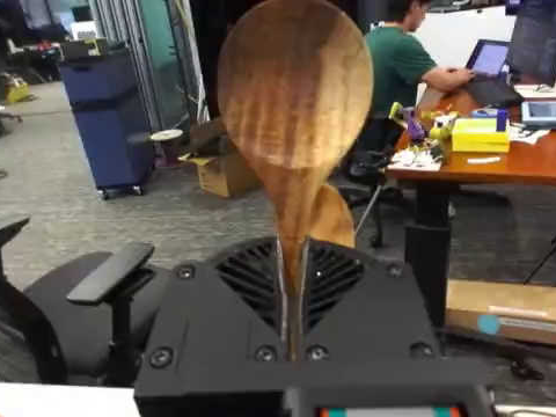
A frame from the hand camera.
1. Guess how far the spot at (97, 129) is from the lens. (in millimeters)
3097 millimeters
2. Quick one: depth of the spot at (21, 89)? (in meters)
5.599 meters
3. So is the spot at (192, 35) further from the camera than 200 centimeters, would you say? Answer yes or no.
Yes
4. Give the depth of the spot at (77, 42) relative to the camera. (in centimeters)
273.6 centimeters
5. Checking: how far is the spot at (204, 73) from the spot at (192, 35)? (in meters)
0.334 meters
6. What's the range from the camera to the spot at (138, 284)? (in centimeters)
101.8 centimeters
